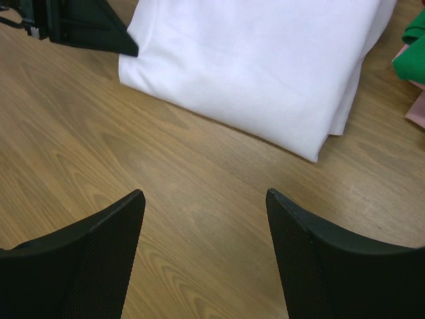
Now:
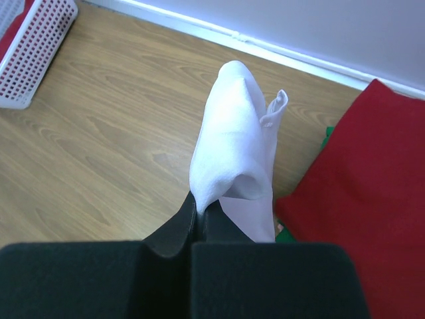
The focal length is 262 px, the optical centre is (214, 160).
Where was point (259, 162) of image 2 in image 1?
moved
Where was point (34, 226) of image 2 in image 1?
[19, 85]
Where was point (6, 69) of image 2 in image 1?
out of view
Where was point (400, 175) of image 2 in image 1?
out of view
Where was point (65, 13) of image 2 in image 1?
out of view
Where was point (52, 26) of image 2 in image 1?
out of view
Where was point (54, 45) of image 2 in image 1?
out of view
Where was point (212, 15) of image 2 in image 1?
out of view
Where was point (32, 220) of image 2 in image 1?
[17, 77]
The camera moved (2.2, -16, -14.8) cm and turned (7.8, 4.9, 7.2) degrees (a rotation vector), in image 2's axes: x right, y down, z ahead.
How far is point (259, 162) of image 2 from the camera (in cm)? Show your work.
Match in image 1: it moved, so can't triangulate
Depth by eye: about 11.6 cm
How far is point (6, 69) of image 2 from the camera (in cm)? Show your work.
Match in image 1: out of view, so can't triangulate
Depth by eye: about 51.6 cm
